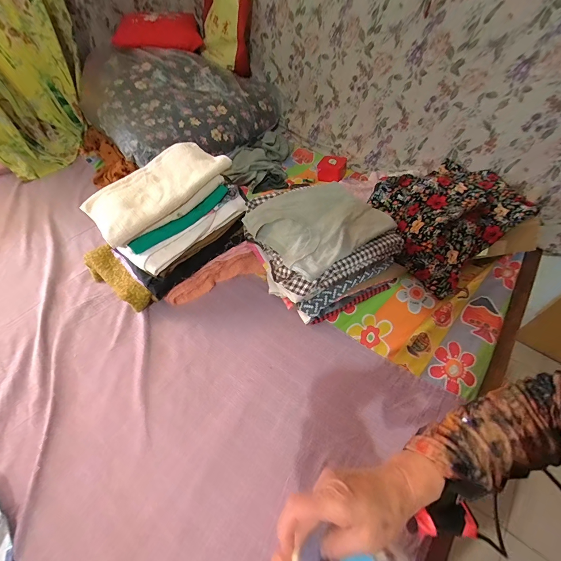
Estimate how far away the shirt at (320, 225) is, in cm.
70.6
